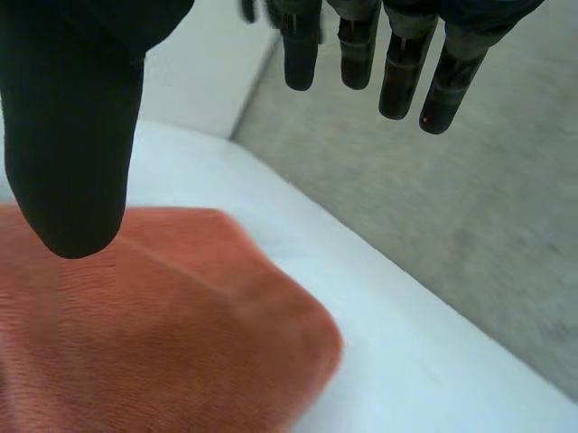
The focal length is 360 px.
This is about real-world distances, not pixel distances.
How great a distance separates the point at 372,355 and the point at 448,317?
0.26 m

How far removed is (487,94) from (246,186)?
43.6 cm

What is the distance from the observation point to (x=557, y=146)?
0.52 meters

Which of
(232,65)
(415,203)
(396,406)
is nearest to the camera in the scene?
(396,406)

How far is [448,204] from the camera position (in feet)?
2.02

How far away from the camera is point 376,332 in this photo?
405mm

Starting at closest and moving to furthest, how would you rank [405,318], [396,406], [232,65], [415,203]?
[396,406]
[405,318]
[415,203]
[232,65]

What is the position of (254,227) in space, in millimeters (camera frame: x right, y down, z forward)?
(-45, 20, 507)

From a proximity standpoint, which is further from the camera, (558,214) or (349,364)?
(558,214)

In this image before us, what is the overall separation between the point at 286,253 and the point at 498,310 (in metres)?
0.36

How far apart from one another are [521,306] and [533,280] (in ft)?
0.14

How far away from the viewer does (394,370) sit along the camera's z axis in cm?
35.5

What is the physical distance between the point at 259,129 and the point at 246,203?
36.4 cm

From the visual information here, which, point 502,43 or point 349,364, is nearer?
point 349,364

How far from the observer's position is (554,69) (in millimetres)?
528

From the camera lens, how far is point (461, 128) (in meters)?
0.60

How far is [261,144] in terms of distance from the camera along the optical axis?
881 mm

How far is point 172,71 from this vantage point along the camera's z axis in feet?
2.36

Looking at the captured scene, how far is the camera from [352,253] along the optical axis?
60.6cm

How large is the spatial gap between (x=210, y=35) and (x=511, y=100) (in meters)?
0.57

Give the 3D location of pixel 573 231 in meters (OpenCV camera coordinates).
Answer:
(0.417, 0.026, 0.510)

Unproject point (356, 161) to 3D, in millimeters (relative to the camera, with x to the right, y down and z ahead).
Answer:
(143, -105, 724)
